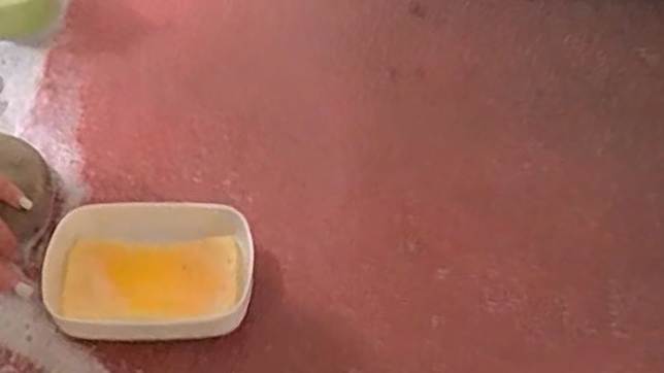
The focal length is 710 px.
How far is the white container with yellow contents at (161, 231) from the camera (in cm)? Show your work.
Opposite edges: (41, 271), (253, 271)
Physical size ≈ 13.2 cm
Size in pixels = 253 − 41 = 212 px
Distance = focal length × physical size ÷ size in pixels = 710 × 13.2 ÷ 212 = 44.2 cm
